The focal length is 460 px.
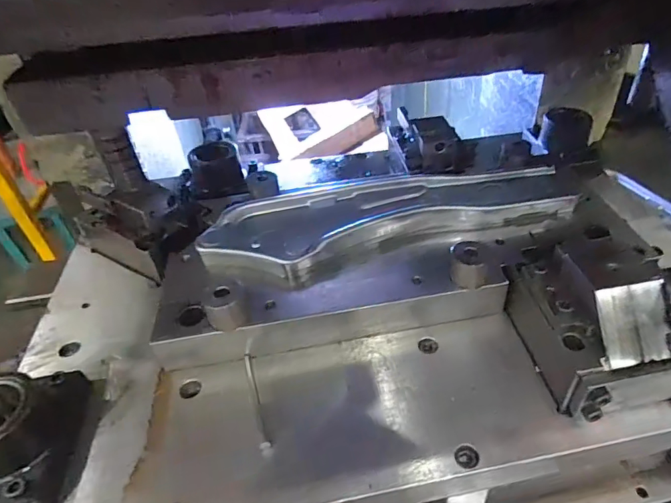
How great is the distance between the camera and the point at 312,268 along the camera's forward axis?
523 millimetres

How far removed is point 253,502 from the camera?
0.434 meters

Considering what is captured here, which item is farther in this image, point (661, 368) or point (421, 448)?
point (421, 448)

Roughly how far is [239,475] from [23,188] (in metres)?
0.936

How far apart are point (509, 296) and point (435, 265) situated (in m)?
0.085

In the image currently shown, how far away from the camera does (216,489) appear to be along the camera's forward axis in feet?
1.411

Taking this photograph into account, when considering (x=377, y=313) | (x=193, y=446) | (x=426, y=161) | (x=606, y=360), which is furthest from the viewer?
(x=426, y=161)

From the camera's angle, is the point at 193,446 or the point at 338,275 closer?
the point at 193,446

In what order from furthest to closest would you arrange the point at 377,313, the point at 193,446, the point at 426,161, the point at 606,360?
1. the point at 426,161
2. the point at 377,313
3. the point at 193,446
4. the point at 606,360

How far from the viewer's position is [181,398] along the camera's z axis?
1.521 feet

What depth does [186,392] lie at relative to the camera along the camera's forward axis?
468mm

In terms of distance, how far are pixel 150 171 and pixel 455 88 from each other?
1144 millimetres

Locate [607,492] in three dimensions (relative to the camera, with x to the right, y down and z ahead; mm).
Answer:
(331, 293, 535)

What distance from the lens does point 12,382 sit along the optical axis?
404mm

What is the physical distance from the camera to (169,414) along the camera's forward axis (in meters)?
0.453

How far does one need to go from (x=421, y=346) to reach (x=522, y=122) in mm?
723

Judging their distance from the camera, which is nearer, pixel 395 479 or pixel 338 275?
pixel 395 479

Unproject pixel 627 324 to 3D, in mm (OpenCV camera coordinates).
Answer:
(254, 63, 381)

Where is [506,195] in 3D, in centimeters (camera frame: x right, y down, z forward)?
(22.1, -7.2, 57.9)

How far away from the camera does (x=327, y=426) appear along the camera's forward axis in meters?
0.469

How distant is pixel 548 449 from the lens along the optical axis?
413mm

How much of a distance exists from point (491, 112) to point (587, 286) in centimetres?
86.2

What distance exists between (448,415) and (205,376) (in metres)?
0.247
